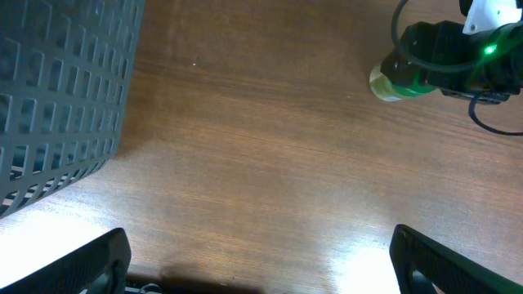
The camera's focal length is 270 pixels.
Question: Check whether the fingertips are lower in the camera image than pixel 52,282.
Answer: no

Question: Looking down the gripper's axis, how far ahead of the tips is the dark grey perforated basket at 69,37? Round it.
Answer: about 7in

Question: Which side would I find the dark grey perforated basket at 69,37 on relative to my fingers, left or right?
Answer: left

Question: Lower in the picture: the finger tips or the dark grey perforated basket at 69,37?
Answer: the finger tips

